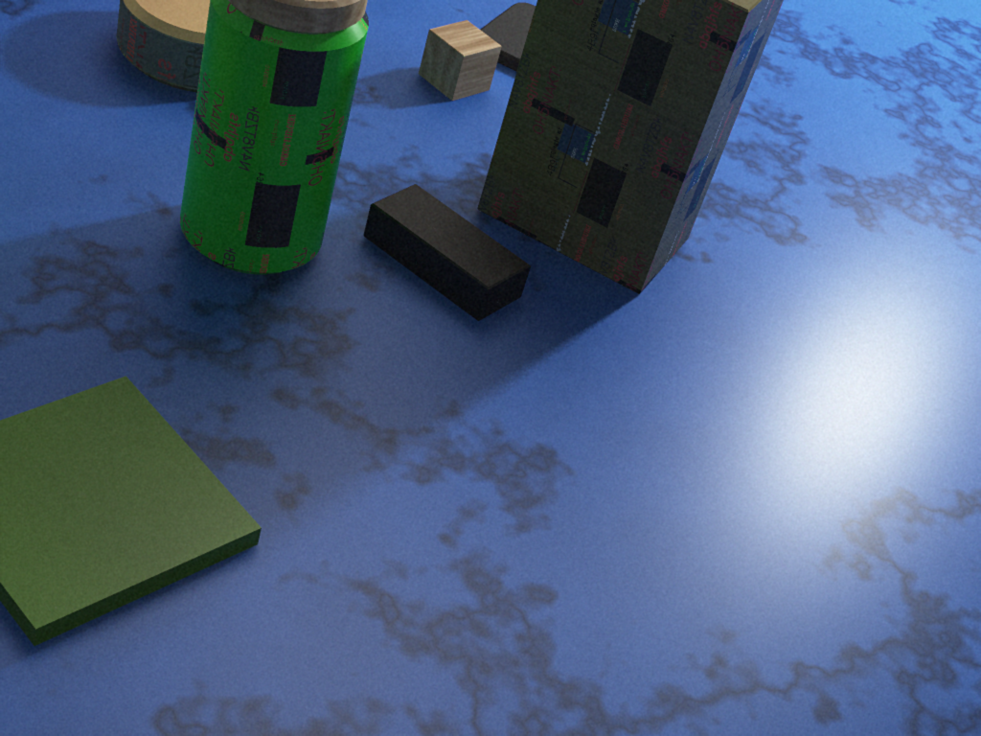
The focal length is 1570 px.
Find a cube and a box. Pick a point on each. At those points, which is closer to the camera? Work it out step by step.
Cube: at (459, 59), depth ≈ 84.9 cm
Box: at (446, 251), depth ≈ 72.3 cm
Compare the depths: 72.3 < 84.9
Closer: box
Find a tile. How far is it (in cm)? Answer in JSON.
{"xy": [103, 509], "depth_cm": 57.4}
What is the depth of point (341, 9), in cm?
62.8
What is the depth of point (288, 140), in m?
0.658
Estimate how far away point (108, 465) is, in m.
0.590
